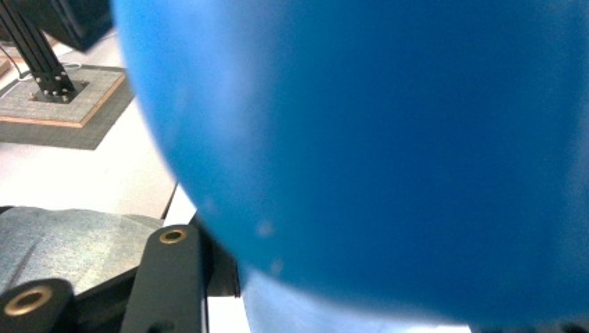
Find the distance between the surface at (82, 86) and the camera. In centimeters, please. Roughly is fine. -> 149 cm
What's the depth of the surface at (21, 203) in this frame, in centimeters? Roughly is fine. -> 101 cm
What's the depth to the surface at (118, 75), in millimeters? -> 1592 mm
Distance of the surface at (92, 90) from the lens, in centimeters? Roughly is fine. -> 147 cm
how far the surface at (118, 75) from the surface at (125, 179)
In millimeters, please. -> 781 mm
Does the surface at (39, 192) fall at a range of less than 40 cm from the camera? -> No
